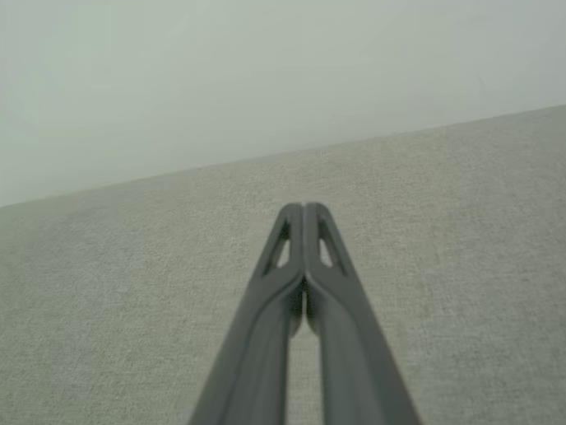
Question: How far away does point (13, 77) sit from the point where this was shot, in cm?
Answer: Close to 71.6cm.

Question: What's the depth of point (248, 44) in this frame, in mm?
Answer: 613mm.

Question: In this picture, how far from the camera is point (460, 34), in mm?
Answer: Its depth is about 554mm.

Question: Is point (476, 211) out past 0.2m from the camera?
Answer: Yes.

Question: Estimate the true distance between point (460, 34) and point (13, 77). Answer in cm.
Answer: Best guess: 75.6cm.

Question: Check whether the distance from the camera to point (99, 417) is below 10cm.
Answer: No.

